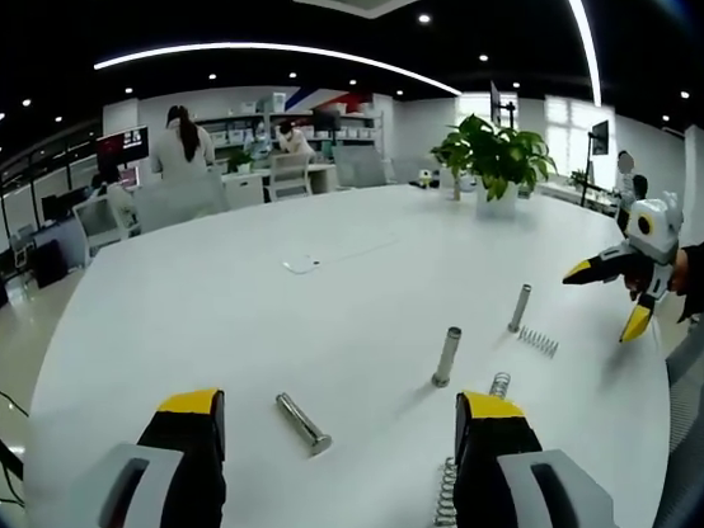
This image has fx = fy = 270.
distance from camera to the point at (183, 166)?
1.728 metres.

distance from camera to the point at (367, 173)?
2.225 metres.

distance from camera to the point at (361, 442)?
0.165 metres.

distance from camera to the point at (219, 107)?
4.250 metres.

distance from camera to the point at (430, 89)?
5.557 metres.

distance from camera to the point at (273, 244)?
0.554 metres.

